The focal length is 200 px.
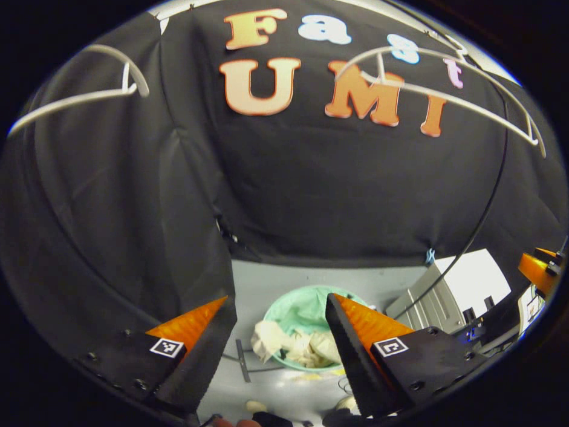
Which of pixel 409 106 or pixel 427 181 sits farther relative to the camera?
pixel 427 181

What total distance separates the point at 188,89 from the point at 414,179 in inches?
50.65

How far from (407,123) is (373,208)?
58.0 centimetres

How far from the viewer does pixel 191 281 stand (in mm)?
858

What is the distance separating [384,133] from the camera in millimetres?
759

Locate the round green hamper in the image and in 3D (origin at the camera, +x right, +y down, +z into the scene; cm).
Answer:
(302, 306), at (7.8, 45.6, 74.8)

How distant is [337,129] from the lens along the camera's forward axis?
766mm

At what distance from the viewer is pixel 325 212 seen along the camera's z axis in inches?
41.62

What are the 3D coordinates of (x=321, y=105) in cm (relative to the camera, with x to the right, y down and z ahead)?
(16.0, -52.3, 69.8)

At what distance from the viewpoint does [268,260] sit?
52.66 inches

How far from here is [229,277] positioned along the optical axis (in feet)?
3.80

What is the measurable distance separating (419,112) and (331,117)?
48.5 cm

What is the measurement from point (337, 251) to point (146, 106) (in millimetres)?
1422

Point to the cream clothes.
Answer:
[289,349]

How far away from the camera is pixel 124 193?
490mm

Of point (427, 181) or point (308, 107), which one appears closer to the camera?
point (308, 107)

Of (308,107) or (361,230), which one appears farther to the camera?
(361,230)

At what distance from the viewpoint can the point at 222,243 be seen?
45.57 inches

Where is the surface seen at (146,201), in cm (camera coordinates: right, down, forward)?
(-53.2, -5.6, 60.6)
